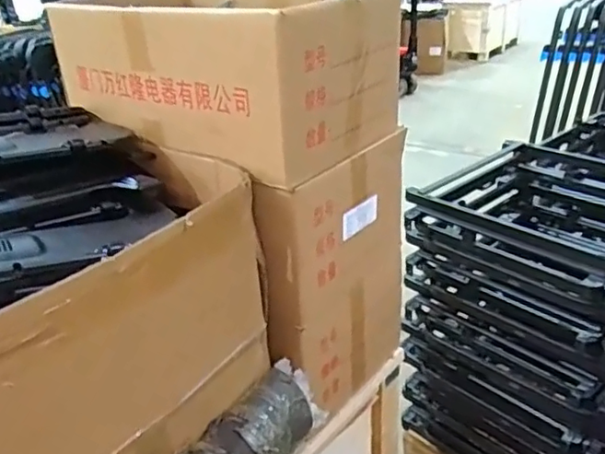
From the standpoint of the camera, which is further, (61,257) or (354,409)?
(354,409)

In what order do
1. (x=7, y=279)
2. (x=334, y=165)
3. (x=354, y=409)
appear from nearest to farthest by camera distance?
(x=7, y=279) → (x=334, y=165) → (x=354, y=409)

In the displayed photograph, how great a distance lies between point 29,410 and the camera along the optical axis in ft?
2.166

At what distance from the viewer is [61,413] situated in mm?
692

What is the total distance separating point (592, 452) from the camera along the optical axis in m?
1.316

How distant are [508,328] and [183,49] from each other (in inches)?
42.92

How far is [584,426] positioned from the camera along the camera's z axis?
138.6cm

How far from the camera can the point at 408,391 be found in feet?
5.822

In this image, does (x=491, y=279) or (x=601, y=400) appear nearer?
(x=601, y=400)

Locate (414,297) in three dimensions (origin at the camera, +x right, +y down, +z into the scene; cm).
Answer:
(30.5, 19.2, 163.9)

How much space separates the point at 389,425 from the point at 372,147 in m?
0.705

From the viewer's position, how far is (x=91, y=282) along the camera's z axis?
2.185ft

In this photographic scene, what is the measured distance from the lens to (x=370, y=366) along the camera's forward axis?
1258 mm

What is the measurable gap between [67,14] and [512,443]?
1.504m

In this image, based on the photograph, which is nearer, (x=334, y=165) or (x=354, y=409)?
(x=334, y=165)

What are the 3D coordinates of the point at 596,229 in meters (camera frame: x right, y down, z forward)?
(0.873, 0.007, 1.799)

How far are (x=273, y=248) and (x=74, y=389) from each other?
14.79 inches

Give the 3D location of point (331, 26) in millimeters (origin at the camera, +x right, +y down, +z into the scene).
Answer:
(40, -284, 836)

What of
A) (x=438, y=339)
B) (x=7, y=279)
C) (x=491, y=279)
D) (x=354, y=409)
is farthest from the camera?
(x=438, y=339)

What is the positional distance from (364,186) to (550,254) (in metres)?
0.567

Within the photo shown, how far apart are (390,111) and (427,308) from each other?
741 millimetres

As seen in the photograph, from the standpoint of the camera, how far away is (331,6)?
829mm

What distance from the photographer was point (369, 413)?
4.434ft
